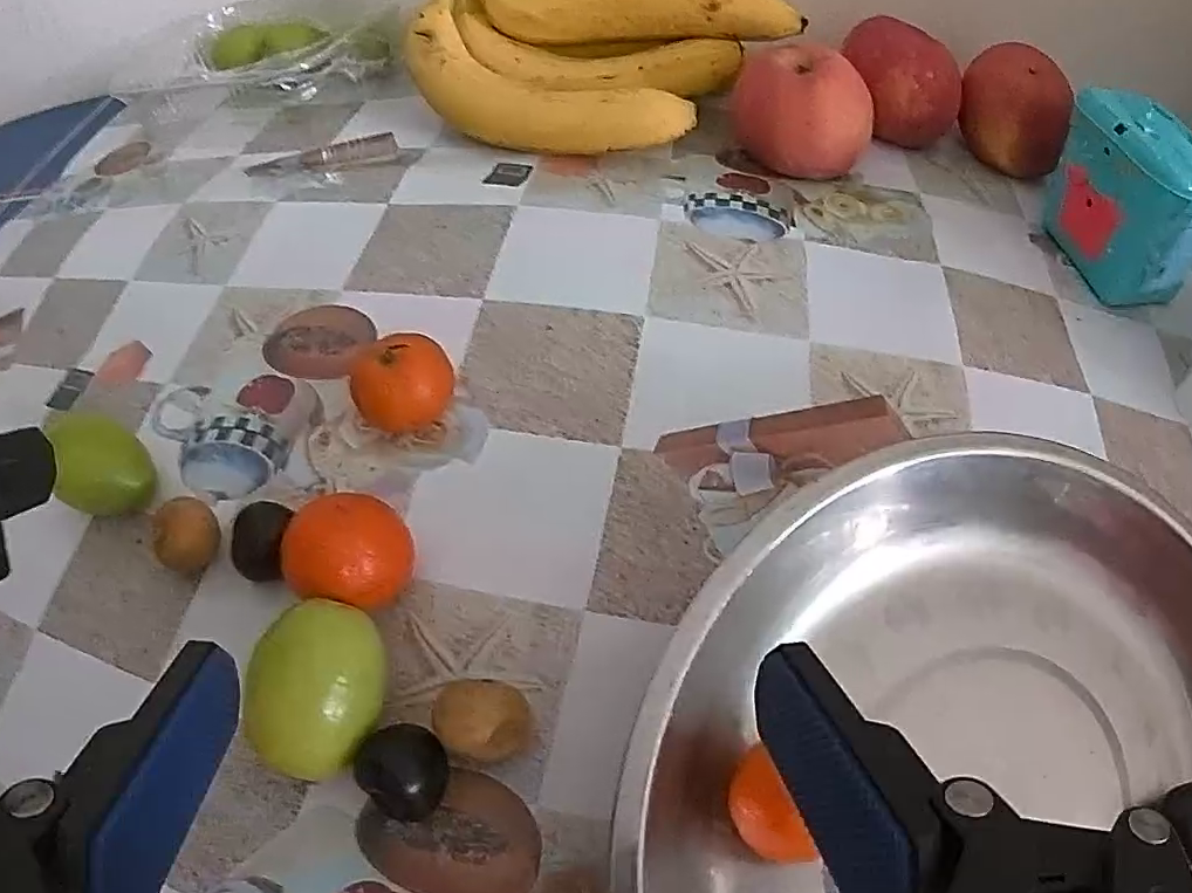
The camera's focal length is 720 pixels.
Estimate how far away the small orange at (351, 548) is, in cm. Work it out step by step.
Physical size ≈ 4.0 cm
Opposite edges: (283, 535), (413, 561)
Size in the image = √((413 - 283)² + (561 - 535)²) = 133 px
Depth = focal length · physical size / size in the image = 720 · 4.0 / 133 = 21.7 cm
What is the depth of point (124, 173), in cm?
42.6
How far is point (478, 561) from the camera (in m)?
0.23
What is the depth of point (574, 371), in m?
0.27
